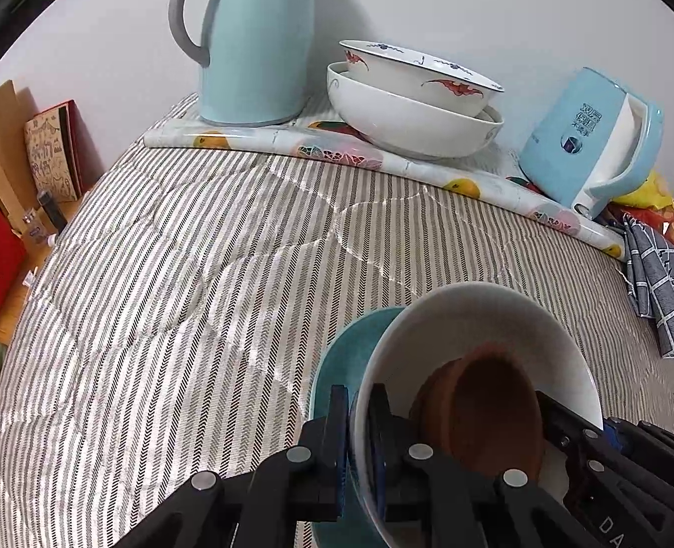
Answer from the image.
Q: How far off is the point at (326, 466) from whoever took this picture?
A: About 6.9 centimetres.
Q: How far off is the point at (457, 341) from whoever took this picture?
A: About 12.7 centimetres.
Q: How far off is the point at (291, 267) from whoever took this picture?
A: About 20.2 centimetres.
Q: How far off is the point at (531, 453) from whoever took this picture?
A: About 9.6 centimetres.
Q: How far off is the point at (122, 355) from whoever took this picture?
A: About 14.8 centimetres.
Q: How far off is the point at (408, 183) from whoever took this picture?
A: About 27.8 centimetres.
